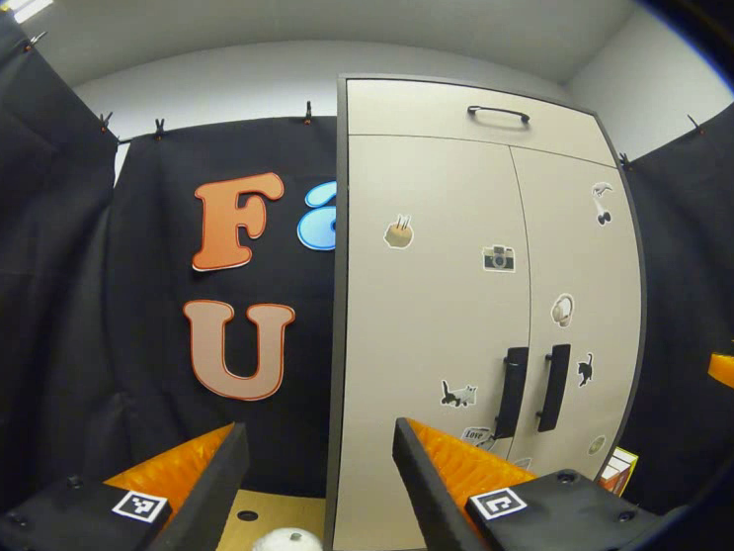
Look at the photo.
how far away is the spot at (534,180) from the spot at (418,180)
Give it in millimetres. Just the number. 210
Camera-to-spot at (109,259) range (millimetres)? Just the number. 663
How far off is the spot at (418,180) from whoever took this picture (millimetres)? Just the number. 447
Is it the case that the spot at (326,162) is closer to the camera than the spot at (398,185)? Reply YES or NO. NO.
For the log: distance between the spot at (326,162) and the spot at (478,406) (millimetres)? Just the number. 817
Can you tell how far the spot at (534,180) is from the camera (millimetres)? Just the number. 458
